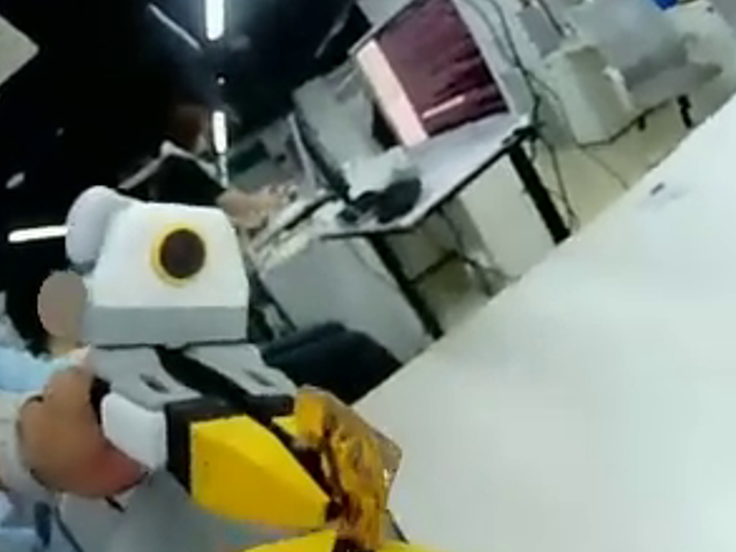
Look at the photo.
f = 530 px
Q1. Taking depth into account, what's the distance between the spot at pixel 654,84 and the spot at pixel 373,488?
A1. Roughly 2.72 m.

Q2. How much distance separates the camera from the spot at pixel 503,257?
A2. Roughly 2.04 m.

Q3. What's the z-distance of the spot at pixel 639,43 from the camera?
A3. Roughly 2.25 m.

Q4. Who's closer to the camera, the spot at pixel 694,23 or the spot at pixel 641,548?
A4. The spot at pixel 641,548.

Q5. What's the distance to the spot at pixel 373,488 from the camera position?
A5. Roughly 0.12 m.

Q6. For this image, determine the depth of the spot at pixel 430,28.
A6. Roughly 0.71 m.

